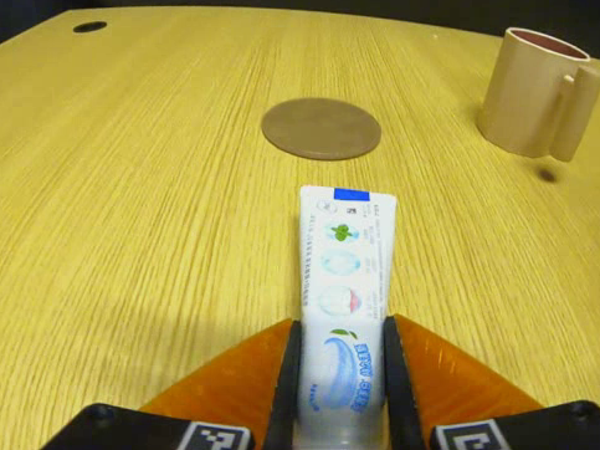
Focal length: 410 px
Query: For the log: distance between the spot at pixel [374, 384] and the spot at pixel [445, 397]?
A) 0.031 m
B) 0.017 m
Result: A
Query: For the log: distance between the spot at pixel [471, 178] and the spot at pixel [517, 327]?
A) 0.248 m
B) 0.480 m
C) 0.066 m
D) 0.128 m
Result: D
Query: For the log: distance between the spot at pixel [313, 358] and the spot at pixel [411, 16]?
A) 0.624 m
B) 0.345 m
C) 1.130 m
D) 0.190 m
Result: A
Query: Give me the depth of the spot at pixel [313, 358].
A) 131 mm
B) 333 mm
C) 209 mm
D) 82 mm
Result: A
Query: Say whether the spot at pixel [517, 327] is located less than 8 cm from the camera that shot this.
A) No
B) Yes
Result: A
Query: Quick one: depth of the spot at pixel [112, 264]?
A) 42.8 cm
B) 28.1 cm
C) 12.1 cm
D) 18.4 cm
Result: D
